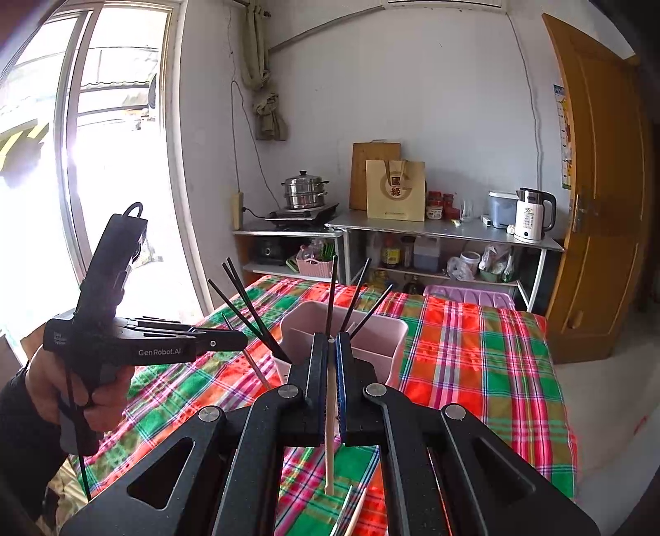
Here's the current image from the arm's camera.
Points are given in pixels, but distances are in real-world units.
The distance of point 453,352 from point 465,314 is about 135 millimetres.
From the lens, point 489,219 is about 1195 millimetres away.
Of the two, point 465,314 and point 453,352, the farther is point 465,314.
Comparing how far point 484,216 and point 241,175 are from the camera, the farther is point 241,175.
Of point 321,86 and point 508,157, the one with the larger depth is point 321,86.
